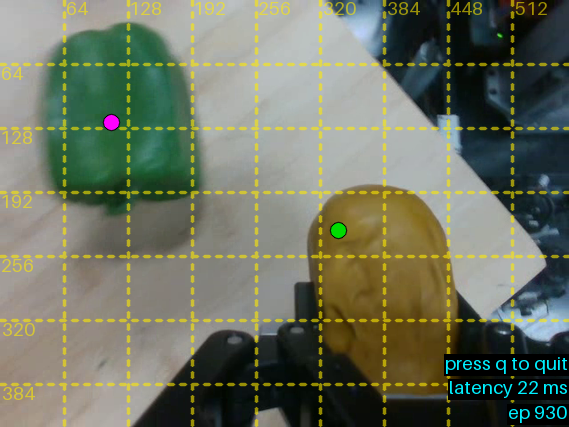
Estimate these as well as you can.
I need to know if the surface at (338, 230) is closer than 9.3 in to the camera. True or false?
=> true
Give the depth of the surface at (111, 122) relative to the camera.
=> About 9.0 in.
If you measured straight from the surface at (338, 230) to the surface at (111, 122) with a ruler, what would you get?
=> Straight line: 4.7 in.
